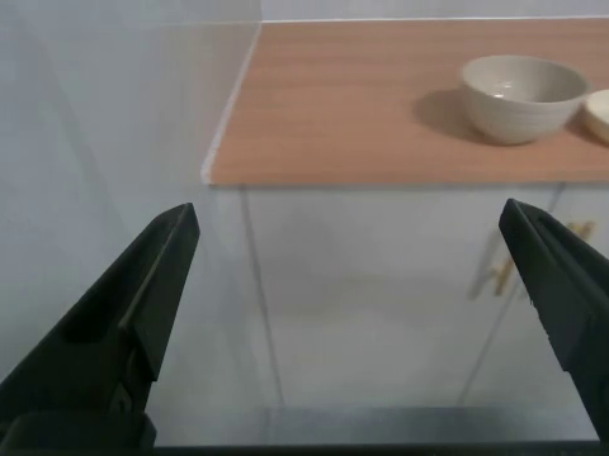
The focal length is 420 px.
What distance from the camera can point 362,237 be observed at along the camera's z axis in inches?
21.30

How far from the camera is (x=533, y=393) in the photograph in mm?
908

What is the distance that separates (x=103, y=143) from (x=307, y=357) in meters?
0.623

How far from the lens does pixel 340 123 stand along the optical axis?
51.7 cm

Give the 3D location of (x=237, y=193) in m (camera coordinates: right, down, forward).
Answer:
(-0.077, -0.041, 0.493)

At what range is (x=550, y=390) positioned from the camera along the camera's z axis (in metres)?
0.896

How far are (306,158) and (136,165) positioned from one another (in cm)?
22.0

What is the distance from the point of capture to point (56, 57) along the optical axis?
0.656 ft

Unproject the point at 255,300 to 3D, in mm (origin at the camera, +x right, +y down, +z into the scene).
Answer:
(-73, 110, 631)

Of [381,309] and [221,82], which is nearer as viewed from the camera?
[221,82]

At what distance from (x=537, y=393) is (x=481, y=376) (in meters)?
0.190

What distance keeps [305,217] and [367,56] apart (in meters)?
0.354

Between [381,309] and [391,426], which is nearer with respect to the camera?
[381,309]

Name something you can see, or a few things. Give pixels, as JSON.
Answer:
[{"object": "cream bowl", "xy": [523, 96]}]

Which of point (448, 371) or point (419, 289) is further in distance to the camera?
point (448, 371)

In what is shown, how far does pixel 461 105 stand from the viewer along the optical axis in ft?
1.809

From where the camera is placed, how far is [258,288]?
2.016ft

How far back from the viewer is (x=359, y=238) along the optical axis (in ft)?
1.775
